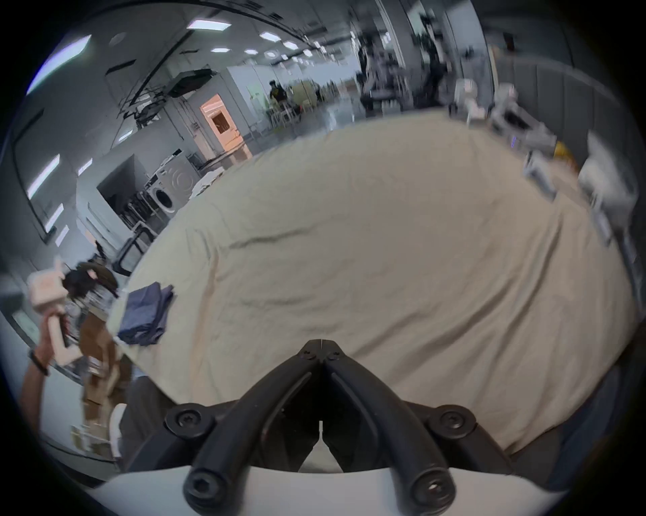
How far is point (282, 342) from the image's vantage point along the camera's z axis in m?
0.23

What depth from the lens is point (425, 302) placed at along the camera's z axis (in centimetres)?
20.3

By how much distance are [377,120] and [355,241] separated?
2.659 ft

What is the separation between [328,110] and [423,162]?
584.5 centimetres

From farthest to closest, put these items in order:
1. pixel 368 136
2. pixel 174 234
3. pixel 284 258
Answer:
pixel 174 234, pixel 368 136, pixel 284 258

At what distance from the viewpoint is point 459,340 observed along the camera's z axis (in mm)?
161

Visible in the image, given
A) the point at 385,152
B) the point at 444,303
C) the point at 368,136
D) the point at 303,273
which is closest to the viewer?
the point at 444,303

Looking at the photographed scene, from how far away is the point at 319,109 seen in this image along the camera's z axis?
4.96m

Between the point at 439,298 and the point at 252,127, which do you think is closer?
the point at 439,298

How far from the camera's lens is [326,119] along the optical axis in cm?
363.3

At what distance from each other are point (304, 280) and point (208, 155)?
26.940 ft

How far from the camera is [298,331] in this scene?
0.23 meters

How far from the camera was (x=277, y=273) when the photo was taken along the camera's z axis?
1.016 feet

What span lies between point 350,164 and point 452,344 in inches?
18.85

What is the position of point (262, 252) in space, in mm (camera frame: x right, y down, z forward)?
(-117, -10, 356)

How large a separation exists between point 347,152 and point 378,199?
30.9cm

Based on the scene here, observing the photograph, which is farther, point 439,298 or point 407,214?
point 407,214

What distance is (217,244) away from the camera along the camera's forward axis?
1.454 ft

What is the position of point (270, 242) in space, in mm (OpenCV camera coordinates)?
(-104, -31, 369)

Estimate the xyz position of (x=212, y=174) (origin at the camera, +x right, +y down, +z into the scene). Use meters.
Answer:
(-0.737, -0.562, 1.061)

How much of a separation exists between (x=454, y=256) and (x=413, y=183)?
0.20 metres

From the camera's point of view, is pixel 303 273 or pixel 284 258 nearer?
pixel 303 273

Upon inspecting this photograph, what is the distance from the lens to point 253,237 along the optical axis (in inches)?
15.80
